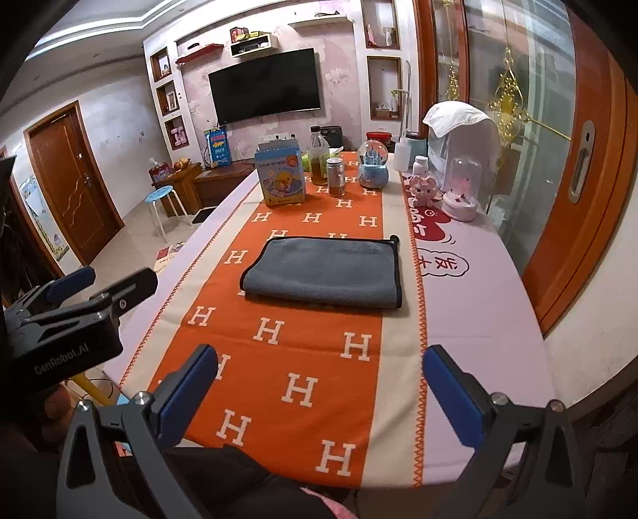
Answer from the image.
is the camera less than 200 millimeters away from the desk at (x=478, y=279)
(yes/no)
No
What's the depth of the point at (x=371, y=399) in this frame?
304 millimeters
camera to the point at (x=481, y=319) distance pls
370 millimeters
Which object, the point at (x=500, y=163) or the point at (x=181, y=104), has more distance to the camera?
The point at (x=181, y=104)
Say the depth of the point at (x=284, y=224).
636 millimeters
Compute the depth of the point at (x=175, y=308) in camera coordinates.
459 millimeters
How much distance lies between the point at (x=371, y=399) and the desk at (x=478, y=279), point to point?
337 millimeters
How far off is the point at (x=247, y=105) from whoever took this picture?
1939 millimeters
